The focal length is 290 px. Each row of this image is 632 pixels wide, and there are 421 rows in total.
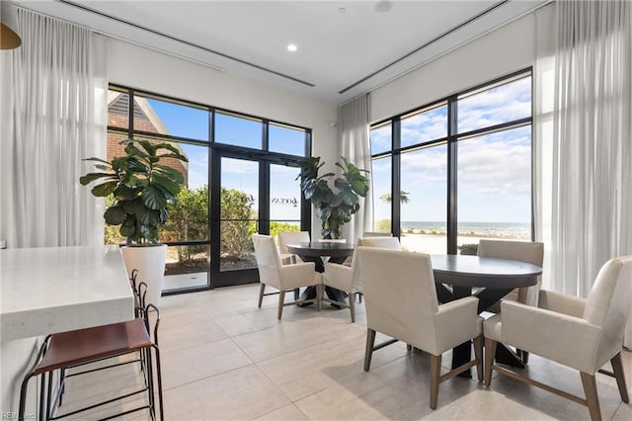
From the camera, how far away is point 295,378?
7.11 ft

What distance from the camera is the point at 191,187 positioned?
15.6 ft

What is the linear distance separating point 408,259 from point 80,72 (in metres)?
4.55

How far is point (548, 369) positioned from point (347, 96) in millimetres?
5212

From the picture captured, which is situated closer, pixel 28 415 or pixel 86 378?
pixel 28 415

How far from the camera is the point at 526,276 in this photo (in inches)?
75.5

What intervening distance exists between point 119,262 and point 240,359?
1502mm

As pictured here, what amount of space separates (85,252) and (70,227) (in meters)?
2.50

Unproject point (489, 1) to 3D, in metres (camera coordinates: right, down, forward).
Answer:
(1.92, -2.31, 3.24)

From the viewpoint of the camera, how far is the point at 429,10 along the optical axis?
11.1 feet

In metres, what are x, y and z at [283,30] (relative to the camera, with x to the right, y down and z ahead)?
(-0.42, -2.35, 3.81)

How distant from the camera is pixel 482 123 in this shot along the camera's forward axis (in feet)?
13.5

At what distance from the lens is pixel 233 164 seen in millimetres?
5180

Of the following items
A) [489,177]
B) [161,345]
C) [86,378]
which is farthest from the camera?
[489,177]

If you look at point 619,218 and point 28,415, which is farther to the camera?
point 619,218

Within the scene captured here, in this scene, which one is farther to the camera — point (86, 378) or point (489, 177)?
point (489, 177)

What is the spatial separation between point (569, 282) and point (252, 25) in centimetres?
467

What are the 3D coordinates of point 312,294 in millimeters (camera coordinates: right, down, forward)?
(-47, 1154, 3996)

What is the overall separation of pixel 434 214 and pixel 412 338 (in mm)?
3246

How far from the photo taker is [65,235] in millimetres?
3588

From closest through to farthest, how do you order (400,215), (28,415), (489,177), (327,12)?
(28,415), (327,12), (489,177), (400,215)

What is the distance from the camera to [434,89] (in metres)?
4.51

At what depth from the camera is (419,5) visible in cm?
332
